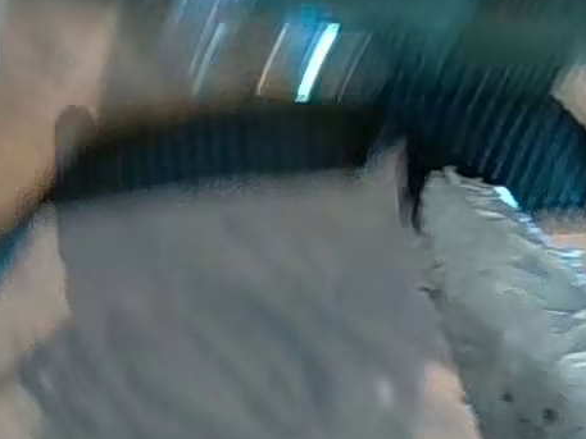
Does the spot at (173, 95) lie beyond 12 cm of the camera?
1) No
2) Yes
2)
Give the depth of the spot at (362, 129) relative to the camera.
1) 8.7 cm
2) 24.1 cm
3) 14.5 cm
2)
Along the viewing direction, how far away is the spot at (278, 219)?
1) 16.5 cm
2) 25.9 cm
2)
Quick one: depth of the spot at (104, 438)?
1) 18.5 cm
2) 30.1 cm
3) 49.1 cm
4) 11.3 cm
2)
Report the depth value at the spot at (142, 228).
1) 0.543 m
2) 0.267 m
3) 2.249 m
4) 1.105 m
2)
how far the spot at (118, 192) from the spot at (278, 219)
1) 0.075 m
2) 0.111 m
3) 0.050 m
3)
